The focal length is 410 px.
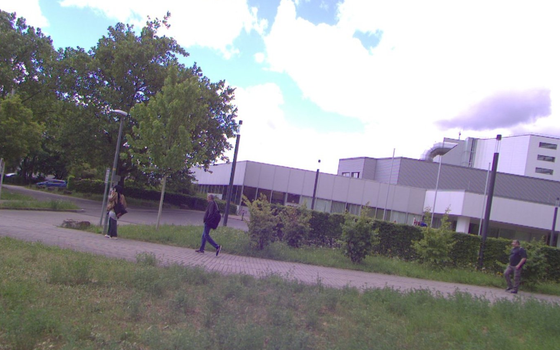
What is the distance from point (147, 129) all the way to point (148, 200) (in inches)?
995

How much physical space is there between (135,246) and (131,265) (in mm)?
4072

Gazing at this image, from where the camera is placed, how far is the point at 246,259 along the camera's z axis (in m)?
12.0

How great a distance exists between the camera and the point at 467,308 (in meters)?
7.60

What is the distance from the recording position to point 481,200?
39.4 meters

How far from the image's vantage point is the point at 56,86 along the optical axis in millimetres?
34066

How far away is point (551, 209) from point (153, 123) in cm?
3918

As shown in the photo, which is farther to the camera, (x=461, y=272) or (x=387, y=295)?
(x=461, y=272)

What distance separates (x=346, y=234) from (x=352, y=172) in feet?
136

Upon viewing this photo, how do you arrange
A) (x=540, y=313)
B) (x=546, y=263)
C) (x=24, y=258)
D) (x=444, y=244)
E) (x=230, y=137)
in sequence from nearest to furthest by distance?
(x=540, y=313) → (x=24, y=258) → (x=444, y=244) → (x=546, y=263) → (x=230, y=137)

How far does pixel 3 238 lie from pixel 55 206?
45.3 ft

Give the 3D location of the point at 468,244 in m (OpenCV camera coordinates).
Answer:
(8.19, 2.94, 17.52)

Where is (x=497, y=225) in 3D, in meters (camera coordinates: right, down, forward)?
(23.19, 5.27, 43.19)

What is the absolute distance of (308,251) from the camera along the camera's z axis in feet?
49.6

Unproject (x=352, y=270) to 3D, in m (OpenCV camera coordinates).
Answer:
(2.32, 2.94, 12.85)

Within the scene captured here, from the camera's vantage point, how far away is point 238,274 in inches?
336

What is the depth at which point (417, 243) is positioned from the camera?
49.7ft

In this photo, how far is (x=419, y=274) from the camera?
43.5 ft

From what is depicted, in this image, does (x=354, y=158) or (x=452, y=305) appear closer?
(x=452, y=305)

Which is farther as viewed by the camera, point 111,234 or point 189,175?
point 189,175

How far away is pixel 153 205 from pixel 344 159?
30702 mm

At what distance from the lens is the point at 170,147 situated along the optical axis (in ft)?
52.4

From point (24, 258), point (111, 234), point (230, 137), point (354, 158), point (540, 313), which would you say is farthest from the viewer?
point (354, 158)
